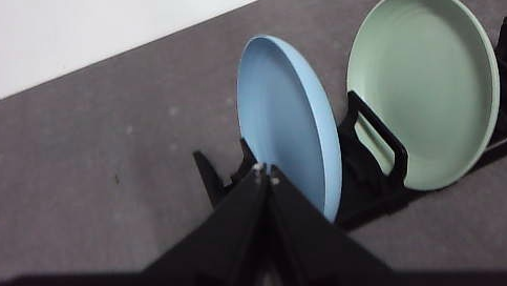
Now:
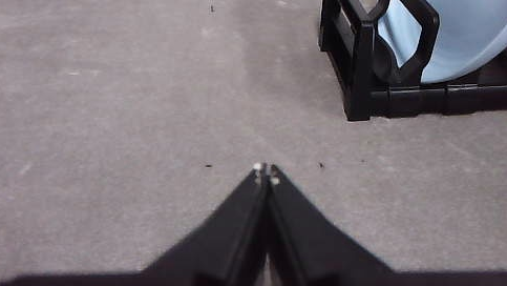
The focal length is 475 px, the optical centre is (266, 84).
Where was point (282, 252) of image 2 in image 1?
on the gripper
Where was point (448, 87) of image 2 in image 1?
hidden
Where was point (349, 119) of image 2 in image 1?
hidden
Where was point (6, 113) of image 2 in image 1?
out of view
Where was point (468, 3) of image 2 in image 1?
[302, 166]
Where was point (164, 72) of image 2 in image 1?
hidden
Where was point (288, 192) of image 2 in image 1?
on the gripper
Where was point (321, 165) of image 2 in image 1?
out of view
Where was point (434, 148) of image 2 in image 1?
out of view
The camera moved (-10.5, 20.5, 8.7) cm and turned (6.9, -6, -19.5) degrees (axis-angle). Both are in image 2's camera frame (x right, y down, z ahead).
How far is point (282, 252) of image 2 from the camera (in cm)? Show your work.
In image 1: it moves with the camera, so can't triangulate
Estimated depth ≈ 9.4 cm
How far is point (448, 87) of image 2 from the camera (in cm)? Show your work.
In image 1: hidden, so can't triangulate
Estimated depth ≈ 34.4 cm
